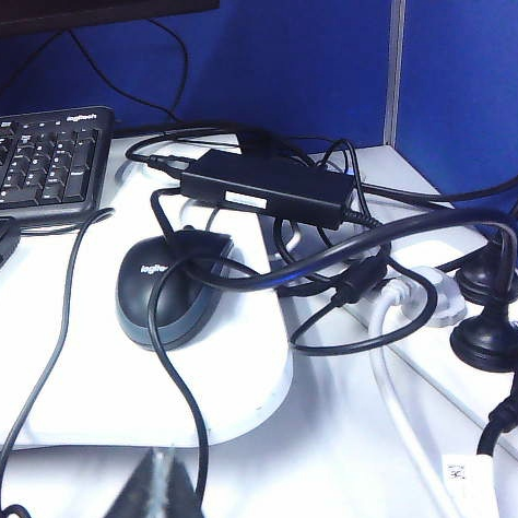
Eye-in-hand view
Prompt: How far away along the pointing direction is the black mouse at pixel (186,306) from the gripper fingertips? Tell me briefly.
Response: 0.142 metres ahead.

